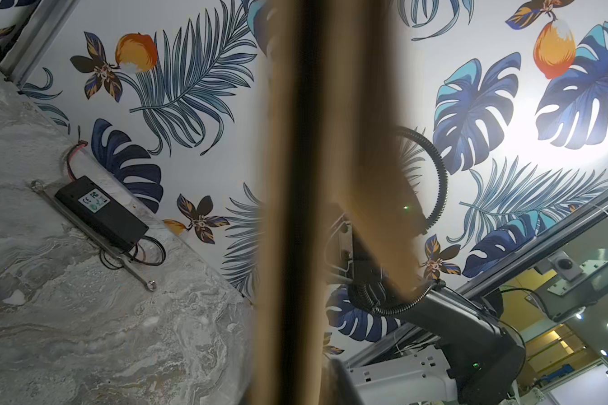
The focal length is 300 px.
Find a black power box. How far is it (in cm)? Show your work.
Pixel: (81, 196)
Edge pixels: (89, 226), (112, 198)
Apparent span = sqrt((112 - 89)^2 + (226 - 198)^2) = 36 px
Actual span: about 6.4 cm
Depth = focal length * actual span / apparent span = 300 * 6.4 / 36 = 53.3 cm
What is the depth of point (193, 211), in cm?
73.3
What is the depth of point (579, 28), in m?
0.561
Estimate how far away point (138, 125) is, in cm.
66.3
